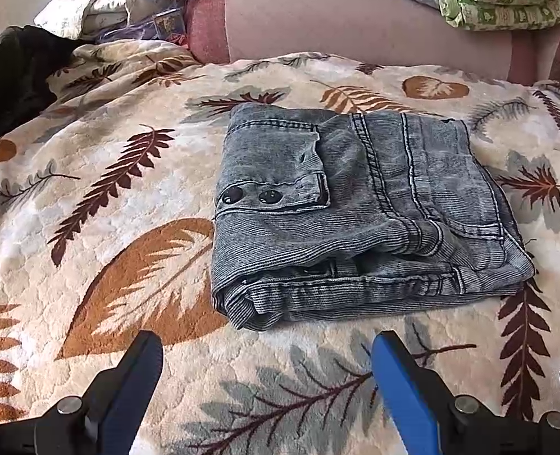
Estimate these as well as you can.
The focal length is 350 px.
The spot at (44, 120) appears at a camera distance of 40.9 centimetres.
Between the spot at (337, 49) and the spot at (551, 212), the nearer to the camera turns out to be the spot at (551, 212).
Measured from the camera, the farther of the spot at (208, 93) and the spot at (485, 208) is the spot at (208, 93).
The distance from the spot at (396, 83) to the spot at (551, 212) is 32.0 centimetres.
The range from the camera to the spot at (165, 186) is 31.1 centimetres.
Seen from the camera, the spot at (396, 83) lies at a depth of 49.8 centimetres.
